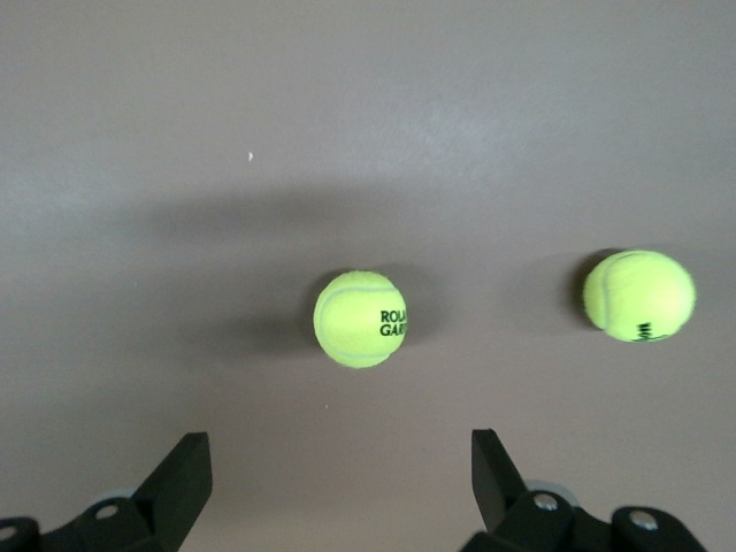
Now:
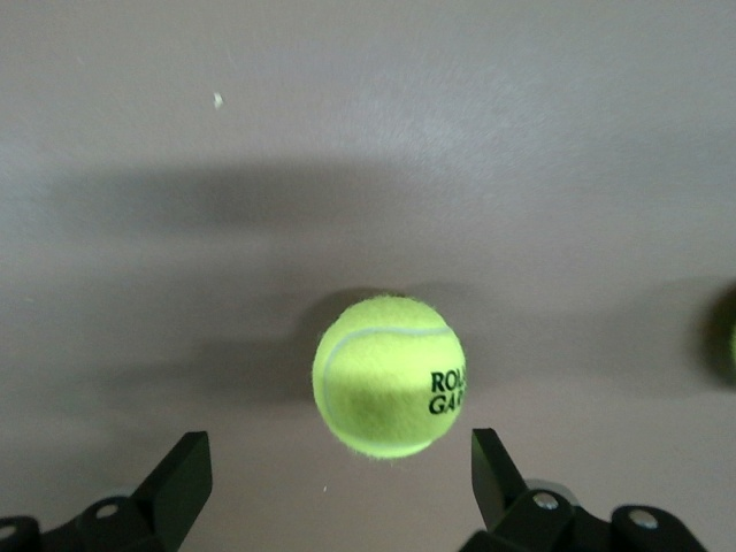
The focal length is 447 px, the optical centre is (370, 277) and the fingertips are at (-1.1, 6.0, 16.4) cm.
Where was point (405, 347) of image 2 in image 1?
[365, 297]
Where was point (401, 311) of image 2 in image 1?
[364, 277]
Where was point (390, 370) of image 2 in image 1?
[356, 311]
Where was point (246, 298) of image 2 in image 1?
[271, 278]
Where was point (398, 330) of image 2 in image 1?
[361, 288]
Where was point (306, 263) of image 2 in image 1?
[308, 254]
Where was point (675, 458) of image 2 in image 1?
[556, 378]
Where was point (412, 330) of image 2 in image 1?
[369, 287]
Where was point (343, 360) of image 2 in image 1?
[330, 306]
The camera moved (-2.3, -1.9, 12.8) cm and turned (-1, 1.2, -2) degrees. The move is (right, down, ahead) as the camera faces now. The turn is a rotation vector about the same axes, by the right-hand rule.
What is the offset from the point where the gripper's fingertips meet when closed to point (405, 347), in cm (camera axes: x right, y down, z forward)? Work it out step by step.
Same point in image 1: (365, 297)
Lens distortion: small
Corrected for the turn = (365, 297) rotated by (1, -1.2, 2) degrees = (355, 289)
Parallax in y = 289 − 347 = -58 px
Pixels from centre = 289 − 277 = 12 px
Depth = (focal length × move down − pixels from centre × move ahead) ÷ parallax = (447 × (-1.9) − 12 × 12.8) ÷ (-58) = (-849.3 − 153.6) ÷ (-58) = -1002.9 ÷ (-58) = 17.3 cm
Right of the camera = (x − centre x) × depth ÷ focal length = (405 − 370) × 17.3 ÷ 447 = 1.4 cm
Down from the camera = (y − centre y) × depth ÷ focal length = (347 − 277) × 17.3 ÷ 447 = 2.7 cm
From the fingertips = (right, down, depth) − fingertips = (1.4, 2.7, 17.3) − (-1.1, 6.0, 16.4) = (2.5, -3.3, 0.9) cm
Is that point where the fingertips would close? no
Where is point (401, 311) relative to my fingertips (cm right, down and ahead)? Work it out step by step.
Same point in image 1: (364, 277)
Lens distortion: small
Corrected for the turn = (364, 277) rotated by (1, -1.2, 2) degrees = (355, 269)
Parallax in x = 355 − 401 = -46 px
Pixels from centre = 355 − 370 = -15 px
Depth = (focal length × move right − pixels from centre × move ahead) ÷ parallax = (447 × (-2.3) − (-15) × 12.8) ÷ (-46) = (-1028.1 − (-192)) ÷ (-46) = -836.1 ÷ (-46) = 18.2 cm
Right of the camera = (x − centre x) × depth ÷ focal length = (401 − 370) × 18.2 ÷ 447 = 1.3 cm
Down from the camera = (y − centre y) × depth ÷ focal length = (311 − 277) × 18.2 ÷ 447 = 1.4 cm
From the fingertips = (right, down, depth) − fingertips = (1.3, 1.4, 18.2) − (-1.1, 6.0, 16.4) = (2.4, -4.6, 1.8) cm
Is that point where the fingertips would close? no
